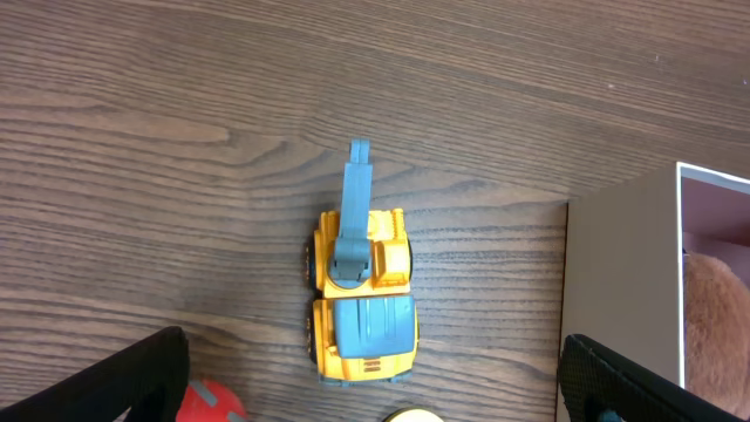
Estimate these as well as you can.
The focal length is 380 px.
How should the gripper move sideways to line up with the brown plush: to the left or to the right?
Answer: right
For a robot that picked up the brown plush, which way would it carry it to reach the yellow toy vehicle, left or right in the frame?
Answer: left
